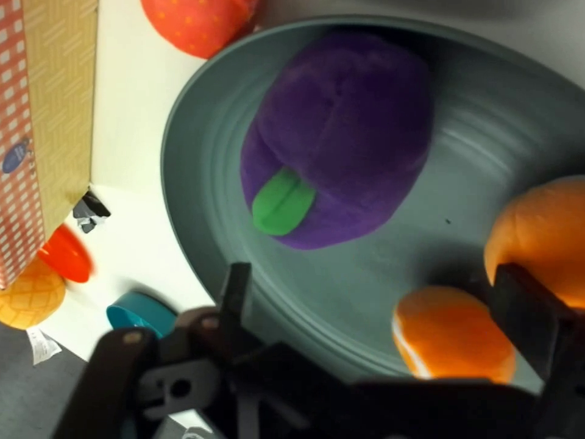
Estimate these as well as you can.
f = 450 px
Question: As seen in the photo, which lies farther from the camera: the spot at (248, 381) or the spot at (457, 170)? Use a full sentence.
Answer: Comparing the spot at (457, 170) and the spot at (248, 381), the more distant object is the spot at (457, 170).

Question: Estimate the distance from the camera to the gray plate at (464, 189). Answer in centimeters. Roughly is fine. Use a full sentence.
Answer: In this image, the depth of the gray plate at (464, 189) is roughly 20 centimetres.

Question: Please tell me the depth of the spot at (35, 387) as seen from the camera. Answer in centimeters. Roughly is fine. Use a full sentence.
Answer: In this image, the depth of the spot at (35, 387) is roughly 136 centimetres.

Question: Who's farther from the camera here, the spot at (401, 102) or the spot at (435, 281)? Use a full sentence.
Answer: Given the spot at (401, 102) and the spot at (435, 281), the farther one from the lens is the spot at (435, 281).

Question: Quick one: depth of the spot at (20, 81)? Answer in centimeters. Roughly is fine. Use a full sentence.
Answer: Measured from the camera, the spot at (20, 81) is 21 centimetres away.

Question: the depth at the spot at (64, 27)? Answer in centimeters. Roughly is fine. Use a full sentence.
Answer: The spot at (64, 27) is at a depth of 22 centimetres.

